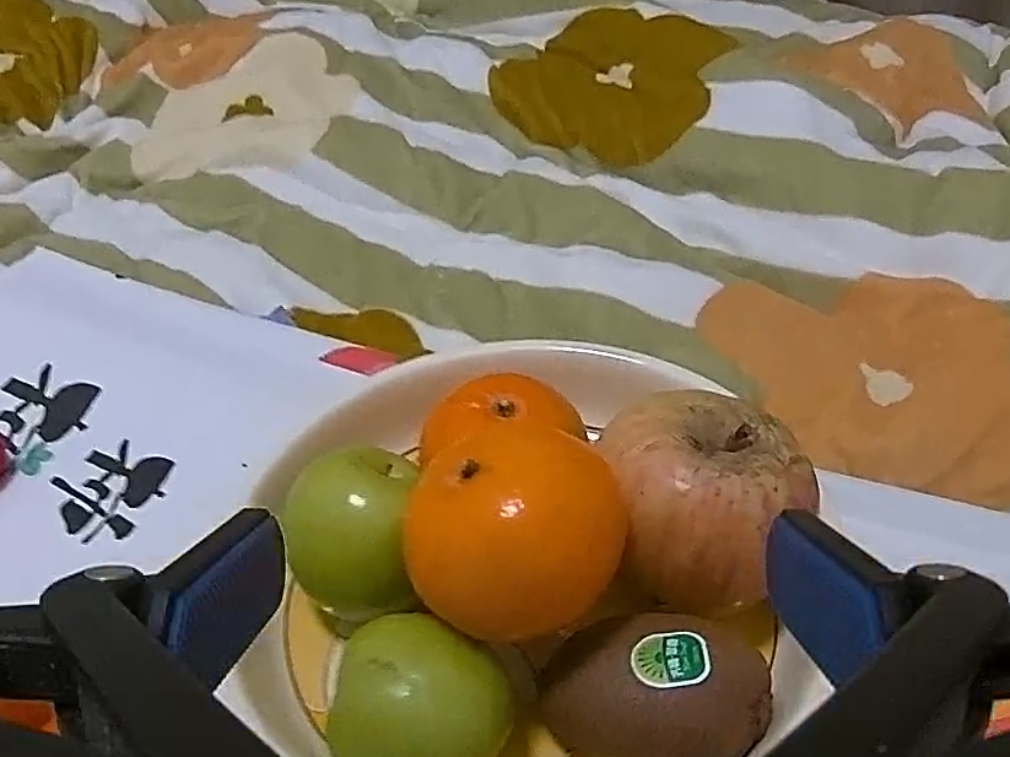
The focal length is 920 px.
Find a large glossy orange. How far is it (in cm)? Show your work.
Pixel: (514, 541)
Edges: (466, 635), (559, 430)
Span in the image = √((559 − 466)² + (635 − 430)²) = 225 px
Actual span ≈ 6.0 cm
Distance = focal length × actual span / span in the image = 920 × 6.0 / 225 = 24.5 cm
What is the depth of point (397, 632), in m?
0.233
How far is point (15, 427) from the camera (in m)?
0.370
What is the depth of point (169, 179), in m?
0.894
